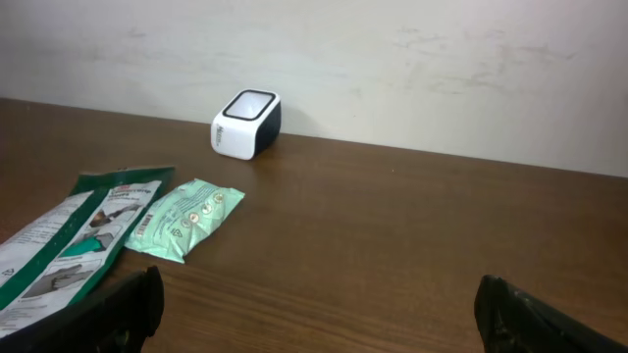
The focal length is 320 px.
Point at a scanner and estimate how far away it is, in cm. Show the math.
Location: (246, 124)
Opposite edges: (214, 118), (279, 129)
Apparent size = sqrt((279 - 214)**2 + (129 - 118)**2) = 66 px
Real size ~ 11.8 cm
Distance = focal length * real size / apparent size = 320 * 11.8 / 66 = 57.2 cm
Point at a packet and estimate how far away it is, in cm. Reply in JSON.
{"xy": [186, 218], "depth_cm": 33.5}
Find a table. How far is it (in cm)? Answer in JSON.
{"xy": [412, 226], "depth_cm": 40.5}
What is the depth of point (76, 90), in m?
0.741
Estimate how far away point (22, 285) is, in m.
0.284
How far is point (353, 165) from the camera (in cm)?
54.5
